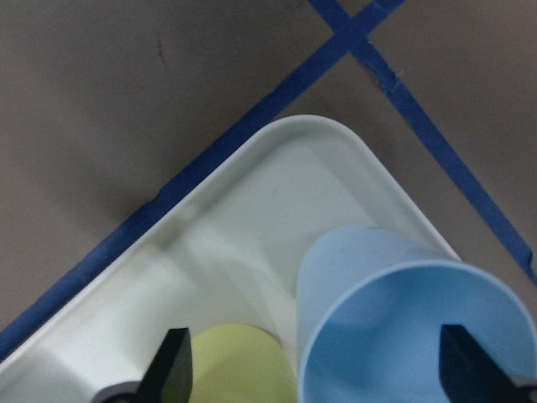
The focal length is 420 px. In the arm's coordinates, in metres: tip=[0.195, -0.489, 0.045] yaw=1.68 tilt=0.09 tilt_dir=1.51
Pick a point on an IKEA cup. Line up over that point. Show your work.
IKEA cup: pixel (378, 293)
Spot straight below the gripper: (296, 288)
Error right in the image ≈ 0.041 m
Error up in the image ≈ -0.003 m
Image right, in the arm's axes = (cos(yaw), sin(yaw)) = (cos(1.68), sin(1.68)) = (-0.109, 0.994)
Image up, in the arm's axes = (-sin(yaw), cos(yaw)) = (-0.994, -0.109)
Move = error right × image right + error up × image up = 0.041 × (-0.109, 0.994) + (-0.003) × (-0.994, -0.109) = (-0.001, 0.041) m
Goal = tip + move = (0.195, -0.489) + (-0.001, 0.041) = (0.194, -0.448) m
Distance to move = √((-0.001)² + 0.041²) = 0.041 m
Lined up to begin with (within 0.02 m)? 0.041 ≥ 0.02, so no
